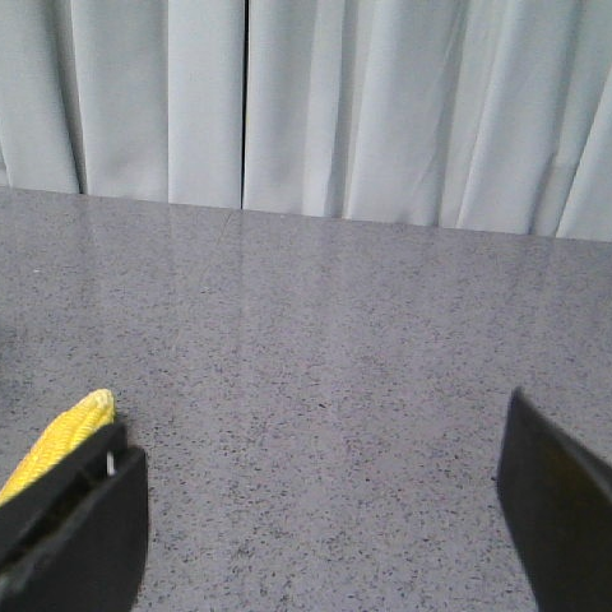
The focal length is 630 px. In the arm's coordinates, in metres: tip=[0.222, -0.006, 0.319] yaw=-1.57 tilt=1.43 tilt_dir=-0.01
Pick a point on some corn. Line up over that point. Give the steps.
Corn: at (74, 426)
Going straight down, the gripper lands: below the picture
Error right in the picture ≈ -0.134 m
Error up in the picture ≈ 0.199 m
Picture right, in the arm's axes = (cos(yaw), sin(yaw)) = (cos(-1.57), sin(-1.57)) = (0.001, -1.000)
Picture up, in the arm's axes = (-sin(yaw), cos(yaw)) = (1.000, 0.001)
Move = error right · picture right + error up · picture up = -0.134 · (0.001, -1.000) + 0.199 · (1.000, 0.001) = (0.199, 0.134) m
Target = tip + move = (0.222, -0.006) + (0.199, 0.134) = (0.421, 0.128) m
Distance to move = √(0.199² + 0.134²) = 0.240 m
Already lined up (within 0.02 m)? 0.240 ≥ 0.02, so no
